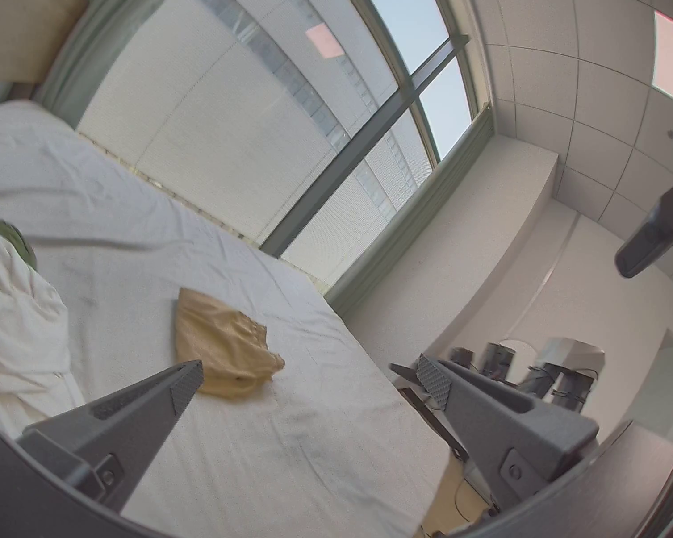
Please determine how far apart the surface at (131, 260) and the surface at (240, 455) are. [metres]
0.49
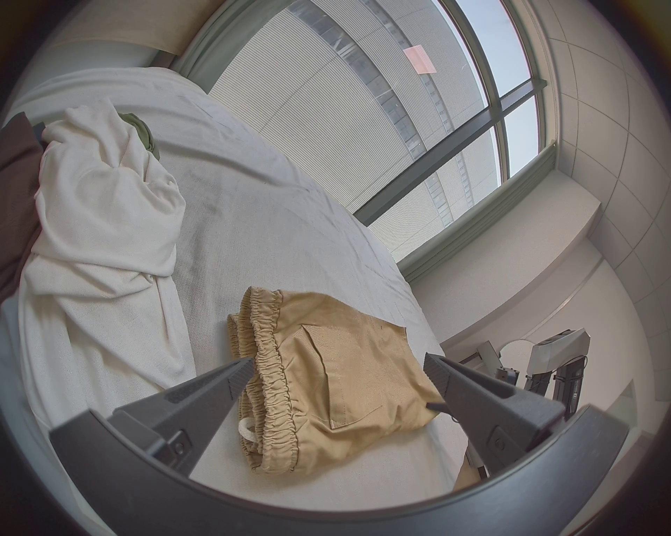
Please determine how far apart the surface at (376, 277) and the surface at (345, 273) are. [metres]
0.25
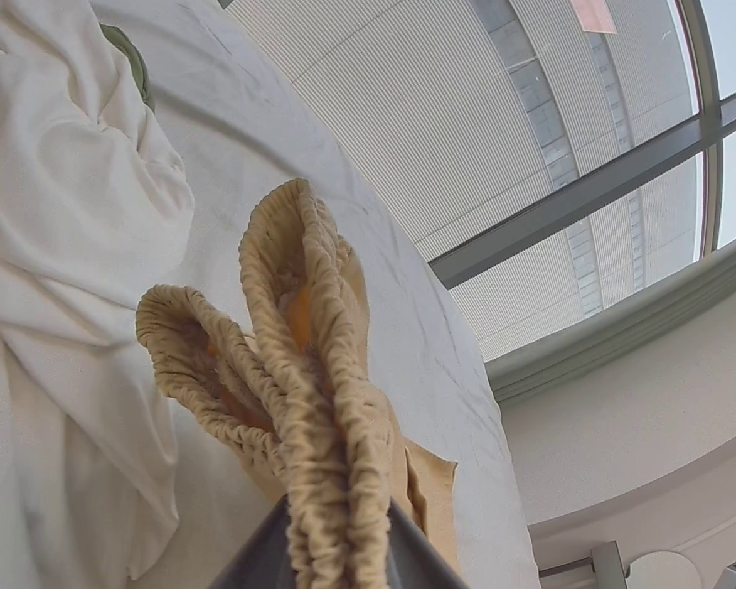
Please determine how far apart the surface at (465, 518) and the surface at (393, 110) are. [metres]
1.20
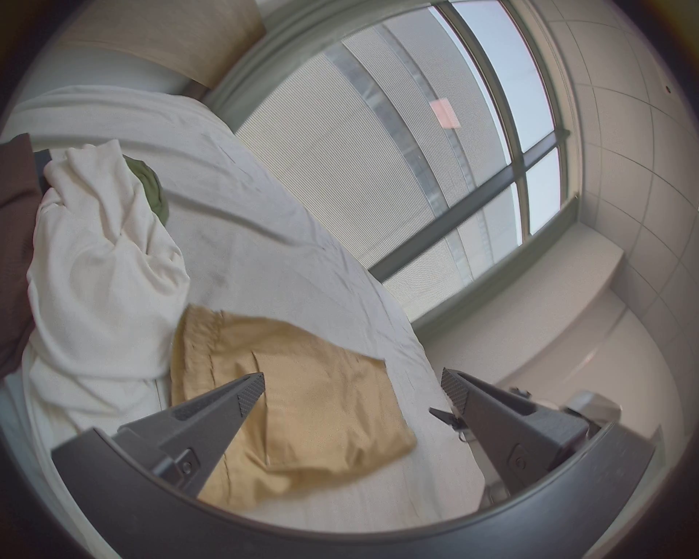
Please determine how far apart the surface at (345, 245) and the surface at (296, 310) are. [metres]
1.01
